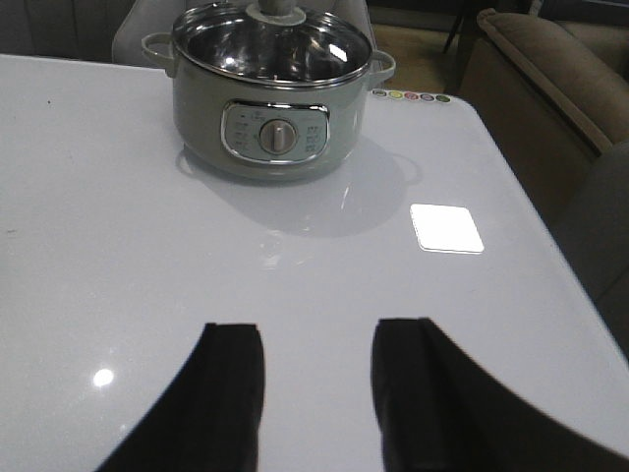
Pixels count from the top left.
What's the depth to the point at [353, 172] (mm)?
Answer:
645 mm
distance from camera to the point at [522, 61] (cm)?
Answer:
134.4 cm
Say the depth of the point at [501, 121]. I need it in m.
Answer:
1.426 m
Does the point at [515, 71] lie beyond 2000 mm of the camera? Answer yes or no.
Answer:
no
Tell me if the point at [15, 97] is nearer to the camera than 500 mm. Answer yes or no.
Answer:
no
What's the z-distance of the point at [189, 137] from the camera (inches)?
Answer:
22.8 in
